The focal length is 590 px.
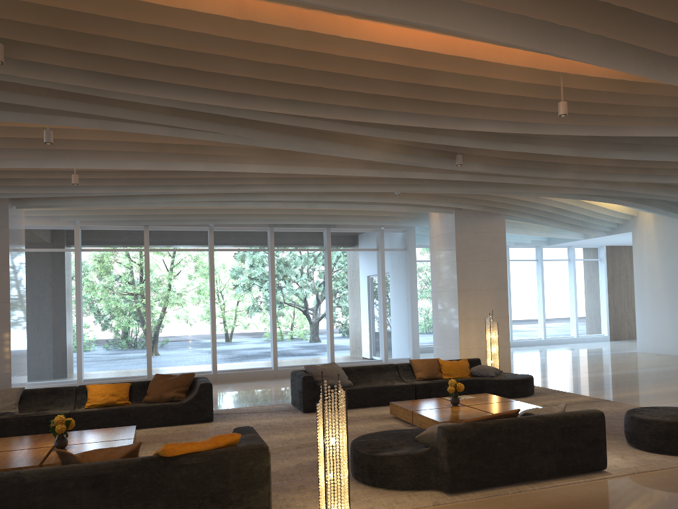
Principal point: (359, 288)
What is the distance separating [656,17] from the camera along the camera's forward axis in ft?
15.3

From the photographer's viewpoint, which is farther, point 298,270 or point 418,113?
point 298,270

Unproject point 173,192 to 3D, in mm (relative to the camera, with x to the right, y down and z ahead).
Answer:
(-2959, -1522, 9330)

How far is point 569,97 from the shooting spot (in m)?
6.26

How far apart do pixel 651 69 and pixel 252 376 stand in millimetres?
10480

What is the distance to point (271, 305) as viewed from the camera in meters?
13.6

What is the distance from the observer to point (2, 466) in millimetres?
5571

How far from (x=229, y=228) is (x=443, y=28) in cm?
1002

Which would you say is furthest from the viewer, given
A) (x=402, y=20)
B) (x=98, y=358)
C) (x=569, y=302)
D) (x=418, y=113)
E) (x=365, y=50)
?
(x=569, y=302)

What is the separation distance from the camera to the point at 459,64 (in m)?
5.63

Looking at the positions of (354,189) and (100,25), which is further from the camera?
(354,189)

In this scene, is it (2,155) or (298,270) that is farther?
(298,270)

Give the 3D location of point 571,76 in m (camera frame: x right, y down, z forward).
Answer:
(2.21, -2.21, 6.12)

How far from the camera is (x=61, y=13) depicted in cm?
432

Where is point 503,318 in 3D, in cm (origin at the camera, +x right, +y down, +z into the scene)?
(315, 65, 1281)

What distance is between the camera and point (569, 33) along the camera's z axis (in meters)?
4.54

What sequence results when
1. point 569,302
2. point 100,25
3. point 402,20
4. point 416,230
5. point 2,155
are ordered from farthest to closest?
point 569,302
point 416,230
point 2,155
point 100,25
point 402,20

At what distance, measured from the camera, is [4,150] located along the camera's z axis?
7.20 metres

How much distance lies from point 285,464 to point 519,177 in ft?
19.3

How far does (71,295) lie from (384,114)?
30.4 feet

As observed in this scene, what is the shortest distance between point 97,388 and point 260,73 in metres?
5.49

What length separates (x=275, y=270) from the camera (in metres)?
13.9

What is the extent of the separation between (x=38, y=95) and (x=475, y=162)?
5483 millimetres
